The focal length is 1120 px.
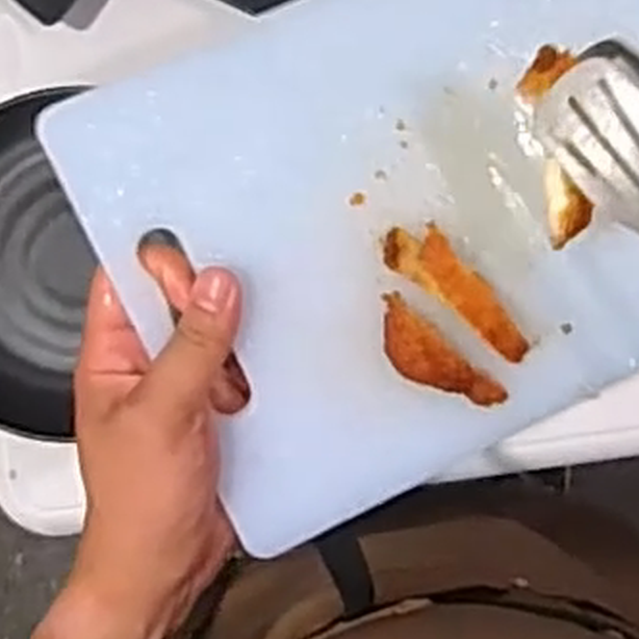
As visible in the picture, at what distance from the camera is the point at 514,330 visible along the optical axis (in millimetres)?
438

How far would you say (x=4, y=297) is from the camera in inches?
29.78

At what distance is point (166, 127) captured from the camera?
0.425 meters

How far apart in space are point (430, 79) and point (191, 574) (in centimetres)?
21.2

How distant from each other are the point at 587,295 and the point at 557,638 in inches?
5.23

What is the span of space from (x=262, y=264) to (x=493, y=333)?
9.4 cm

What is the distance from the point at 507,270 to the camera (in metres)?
0.440

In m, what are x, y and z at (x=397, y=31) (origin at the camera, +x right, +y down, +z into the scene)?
(0.030, -0.110, 0.422)

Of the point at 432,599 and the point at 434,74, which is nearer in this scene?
the point at 434,74

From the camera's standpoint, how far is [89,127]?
1.384 feet

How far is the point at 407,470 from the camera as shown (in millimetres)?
449

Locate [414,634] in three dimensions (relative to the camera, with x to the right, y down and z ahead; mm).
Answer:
(36, 118, 429)

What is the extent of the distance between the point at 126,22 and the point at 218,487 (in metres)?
0.409

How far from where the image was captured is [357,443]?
1.457 ft

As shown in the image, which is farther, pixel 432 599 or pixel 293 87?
pixel 432 599

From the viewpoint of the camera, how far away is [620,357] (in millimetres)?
456

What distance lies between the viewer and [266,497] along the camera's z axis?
44.8 cm

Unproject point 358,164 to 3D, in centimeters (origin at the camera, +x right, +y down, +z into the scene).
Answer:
(1.5, -6.0, 42.9)

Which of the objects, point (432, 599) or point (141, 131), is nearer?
point (141, 131)

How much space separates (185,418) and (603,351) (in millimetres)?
169

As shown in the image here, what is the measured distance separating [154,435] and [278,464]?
56 mm
